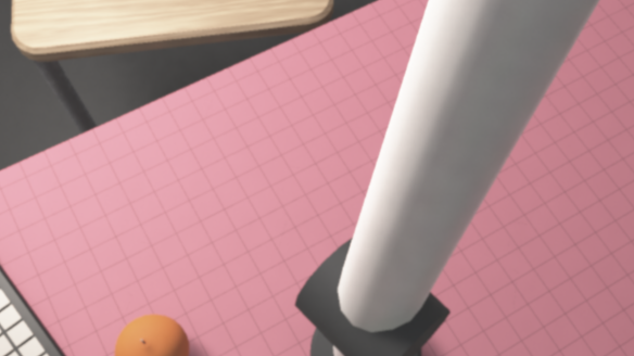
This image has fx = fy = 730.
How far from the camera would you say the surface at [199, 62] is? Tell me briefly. Close to 155.3 cm.
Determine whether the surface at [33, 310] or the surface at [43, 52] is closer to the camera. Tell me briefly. That's the surface at [33, 310].
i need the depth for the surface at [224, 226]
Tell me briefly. 71.0 cm or so.
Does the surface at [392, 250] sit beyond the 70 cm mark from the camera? nope
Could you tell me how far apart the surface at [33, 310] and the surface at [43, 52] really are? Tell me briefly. Approximately 46.1 cm.
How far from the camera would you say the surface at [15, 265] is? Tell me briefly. About 69.9 cm.
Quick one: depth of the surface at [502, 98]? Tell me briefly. That's 26.7 cm.
